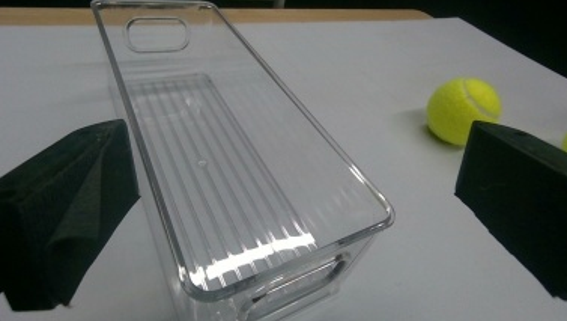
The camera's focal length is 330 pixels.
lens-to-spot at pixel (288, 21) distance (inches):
20.4
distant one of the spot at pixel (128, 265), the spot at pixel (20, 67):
spot at pixel (20, 67)
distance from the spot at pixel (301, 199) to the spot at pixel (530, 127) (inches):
13.6
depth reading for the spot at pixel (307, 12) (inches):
22.5
